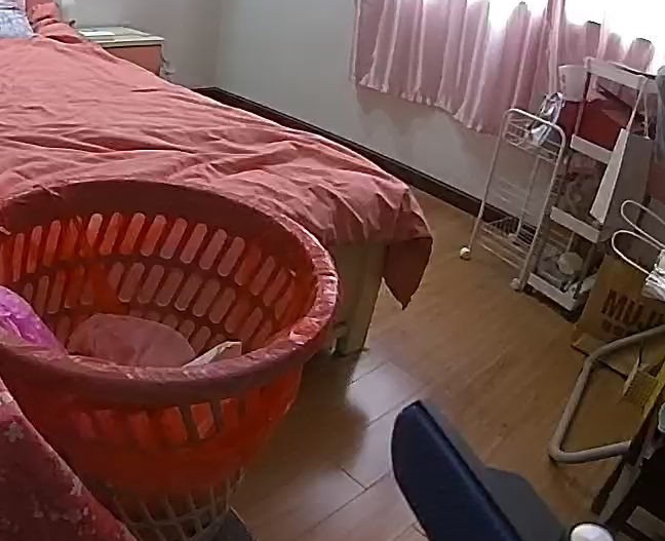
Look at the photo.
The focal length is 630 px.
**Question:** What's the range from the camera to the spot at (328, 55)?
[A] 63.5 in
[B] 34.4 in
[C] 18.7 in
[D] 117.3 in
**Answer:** D

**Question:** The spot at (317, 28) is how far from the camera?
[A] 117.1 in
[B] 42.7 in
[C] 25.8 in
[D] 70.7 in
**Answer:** A

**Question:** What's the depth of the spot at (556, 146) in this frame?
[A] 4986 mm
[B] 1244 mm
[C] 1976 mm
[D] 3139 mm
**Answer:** C

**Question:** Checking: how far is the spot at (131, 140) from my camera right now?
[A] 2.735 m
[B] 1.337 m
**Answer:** B

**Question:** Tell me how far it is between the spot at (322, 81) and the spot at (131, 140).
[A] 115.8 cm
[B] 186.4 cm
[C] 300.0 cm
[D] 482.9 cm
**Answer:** B

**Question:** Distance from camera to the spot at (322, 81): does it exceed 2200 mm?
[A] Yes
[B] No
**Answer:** A

